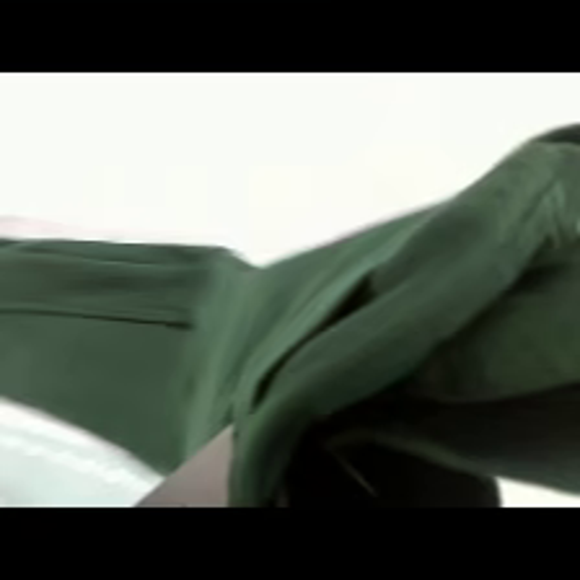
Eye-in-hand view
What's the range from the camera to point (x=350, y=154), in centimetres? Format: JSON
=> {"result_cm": 37.6}
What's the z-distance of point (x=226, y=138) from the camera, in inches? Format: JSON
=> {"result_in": 16.9}
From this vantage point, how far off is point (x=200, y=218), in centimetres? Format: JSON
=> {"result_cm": 44.0}
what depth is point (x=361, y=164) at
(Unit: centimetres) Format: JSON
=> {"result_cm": 37.2}
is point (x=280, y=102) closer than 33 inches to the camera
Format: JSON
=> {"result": true}
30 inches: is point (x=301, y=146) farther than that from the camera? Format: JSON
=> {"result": false}
